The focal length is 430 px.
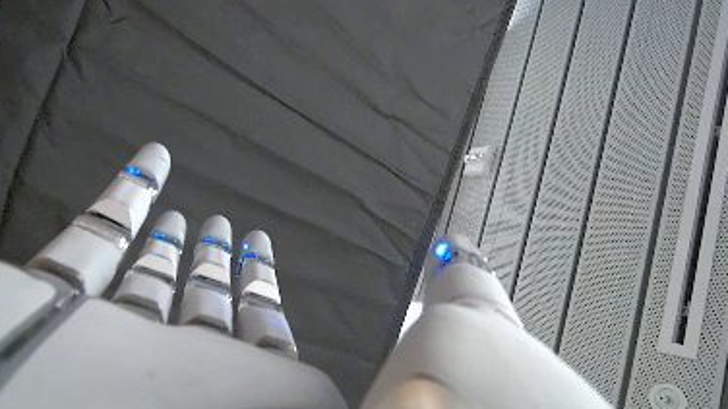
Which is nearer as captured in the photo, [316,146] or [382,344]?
[316,146]

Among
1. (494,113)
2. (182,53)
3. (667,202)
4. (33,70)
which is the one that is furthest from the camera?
(494,113)

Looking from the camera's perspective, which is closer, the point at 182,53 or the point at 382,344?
the point at 182,53

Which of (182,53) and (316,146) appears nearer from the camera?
(182,53)

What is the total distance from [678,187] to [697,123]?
0.192 m

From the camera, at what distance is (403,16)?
0.931 metres

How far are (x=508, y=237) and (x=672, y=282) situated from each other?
567 mm

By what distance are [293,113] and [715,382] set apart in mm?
1170

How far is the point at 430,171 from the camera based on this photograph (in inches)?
39.05

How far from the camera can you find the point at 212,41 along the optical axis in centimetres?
68.2

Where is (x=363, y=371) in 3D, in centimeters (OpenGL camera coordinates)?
(-0.8, -32.9, -91.6)

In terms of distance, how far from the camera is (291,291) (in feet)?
2.620

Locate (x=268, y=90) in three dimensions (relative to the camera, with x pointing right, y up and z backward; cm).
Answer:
(-17.4, 18.7, -75.1)

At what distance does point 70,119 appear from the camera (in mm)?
547

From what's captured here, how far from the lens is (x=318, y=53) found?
0.813 m

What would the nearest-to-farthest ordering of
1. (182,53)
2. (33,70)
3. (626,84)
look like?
(33,70) < (182,53) < (626,84)

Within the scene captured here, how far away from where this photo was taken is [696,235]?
1.354 meters

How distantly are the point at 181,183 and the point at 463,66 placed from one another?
0.686m

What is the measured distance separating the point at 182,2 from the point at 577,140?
155.6 centimetres

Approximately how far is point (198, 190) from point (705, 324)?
1.291 m

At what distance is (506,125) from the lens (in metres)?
2.096

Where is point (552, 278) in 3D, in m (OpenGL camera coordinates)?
(0.631, -0.240, -1.621)

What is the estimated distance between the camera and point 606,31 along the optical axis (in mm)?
1881
